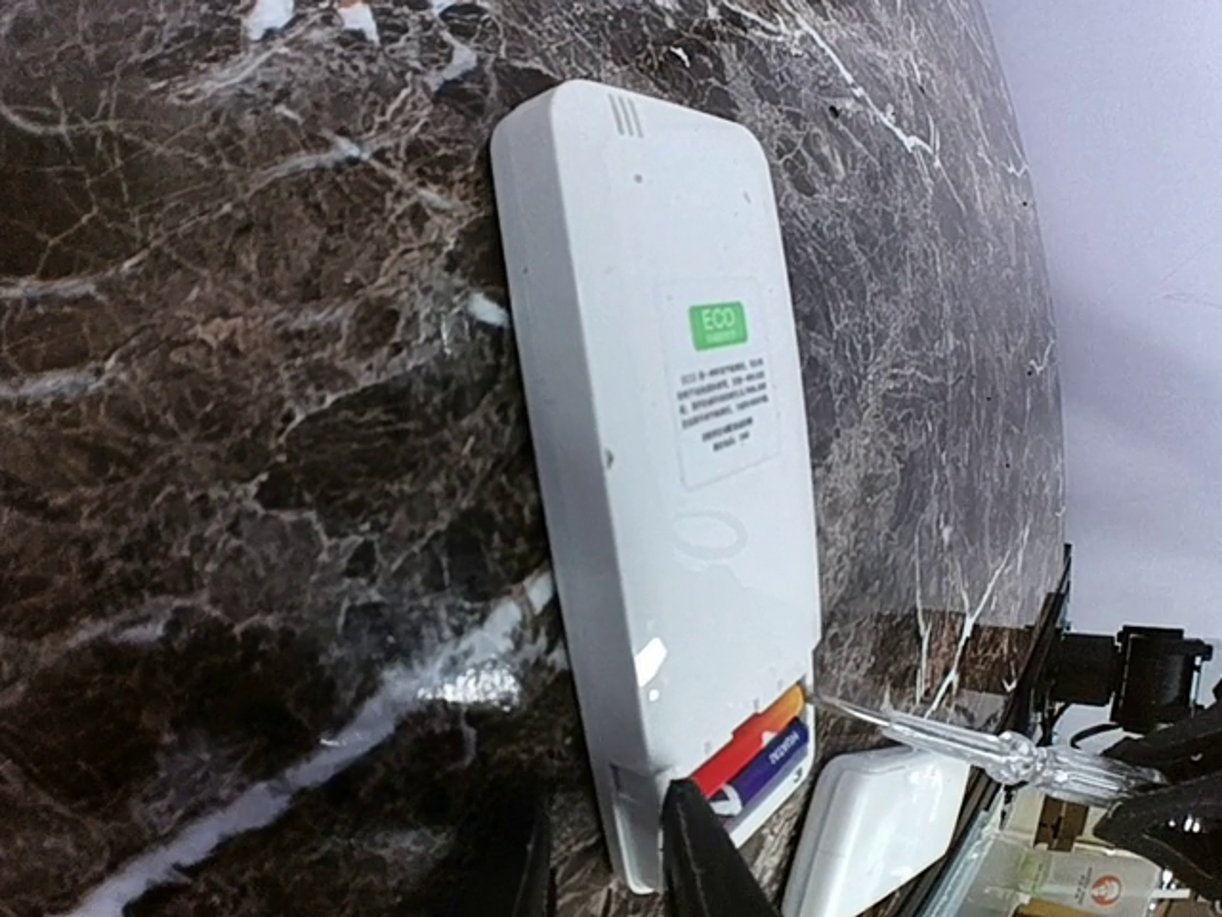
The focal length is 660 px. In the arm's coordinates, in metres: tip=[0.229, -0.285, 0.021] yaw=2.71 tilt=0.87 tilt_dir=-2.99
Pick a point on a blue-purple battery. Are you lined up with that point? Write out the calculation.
Blue-purple battery: pixel (783, 753)
Going straight down, the gripper lands at: (610, 808)
Offset right in the picture ≈ 0.046 m
Offset up in the picture ≈ -0.006 m (as if seen from straight overhead; perspective puts the point's pixel above the landing spot)
Picture right, in the arm's axes = (cos(yaw), sin(yaw)) = (cos(2.71), sin(2.71)) = (-0.908, 0.418)
Picture up, in the arm's axes = (-sin(yaw), cos(yaw)) = (-0.418, -0.908)
Move = offset right × picture right + offset up × picture up = 0.046 × (-0.908, 0.418) + (-0.006) × (-0.418, -0.908) = (-0.039, 0.025) m
Target = tip + move = (0.229, -0.285) + (-0.039, 0.025) = (0.190, -0.260) m
Length of the move = √((-0.039)² + 0.025²) = 0.046 m
Lined up (within 0.02 m)? 0.046 ≥ 0.02, so no
